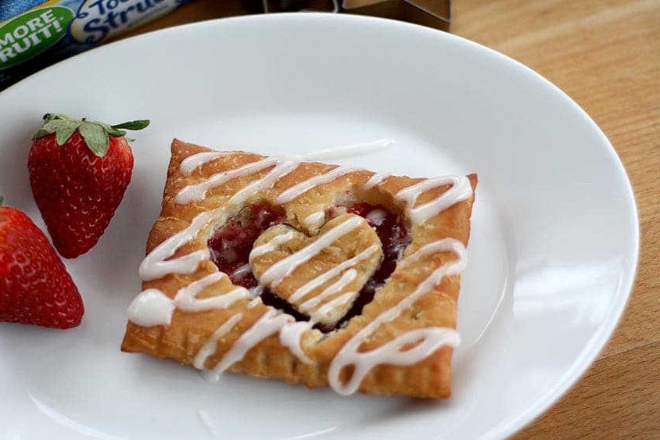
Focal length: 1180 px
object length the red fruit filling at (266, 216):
6.5 centimeters
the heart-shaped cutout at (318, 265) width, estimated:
4.2 centimeters
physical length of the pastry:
10.2 centimeters
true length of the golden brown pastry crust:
9.9 centimeters
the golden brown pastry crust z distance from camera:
36.8 centimeters
